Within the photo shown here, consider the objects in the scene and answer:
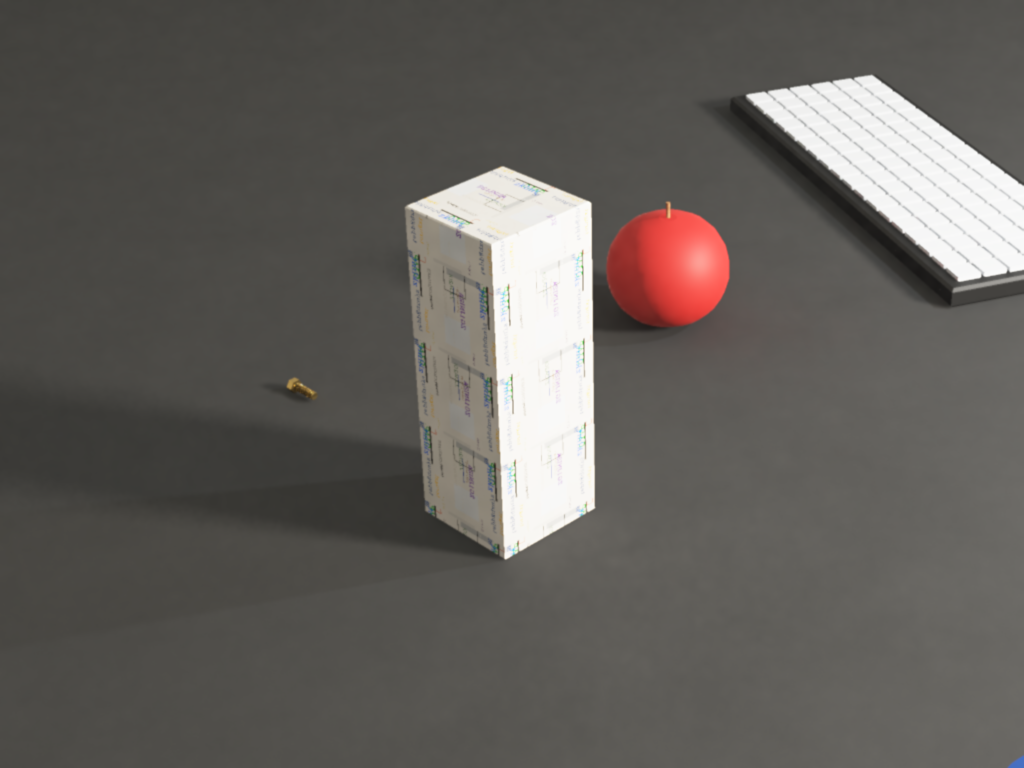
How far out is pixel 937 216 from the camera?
1.293 meters

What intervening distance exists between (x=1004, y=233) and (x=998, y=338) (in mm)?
118

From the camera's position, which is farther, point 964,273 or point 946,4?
point 946,4

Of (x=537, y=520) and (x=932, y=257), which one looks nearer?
(x=537, y=520)

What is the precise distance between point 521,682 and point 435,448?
15.3 cm

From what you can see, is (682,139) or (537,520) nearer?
(537,520)

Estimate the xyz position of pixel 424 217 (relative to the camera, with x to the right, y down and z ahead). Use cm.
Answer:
(-4.3, -8.3, 93.0)

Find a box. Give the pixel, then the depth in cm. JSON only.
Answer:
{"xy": [503, 356], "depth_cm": 93.2}

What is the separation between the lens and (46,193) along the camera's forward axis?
1.416 meters

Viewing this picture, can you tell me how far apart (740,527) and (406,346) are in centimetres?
28.4

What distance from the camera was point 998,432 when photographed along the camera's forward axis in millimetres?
1084

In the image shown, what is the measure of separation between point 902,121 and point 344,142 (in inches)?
17.16

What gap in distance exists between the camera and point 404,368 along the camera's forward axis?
117.0 cm

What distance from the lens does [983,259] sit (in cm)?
123.9

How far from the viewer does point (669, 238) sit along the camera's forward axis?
116.4cm

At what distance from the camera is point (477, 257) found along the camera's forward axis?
909 millimetres

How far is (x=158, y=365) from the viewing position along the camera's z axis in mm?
1184

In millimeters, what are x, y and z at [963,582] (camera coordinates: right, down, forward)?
(232, 102, 962)
